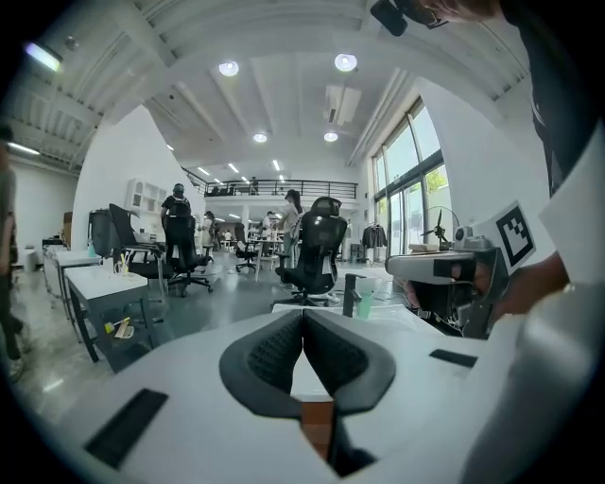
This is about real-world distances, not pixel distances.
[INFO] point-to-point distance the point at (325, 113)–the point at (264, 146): 3.3 m.
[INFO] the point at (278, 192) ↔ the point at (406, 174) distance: 5.5 m.
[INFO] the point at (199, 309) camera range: 1.3 m.
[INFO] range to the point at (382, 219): 5.4 m.
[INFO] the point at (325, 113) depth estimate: 4.5 m.
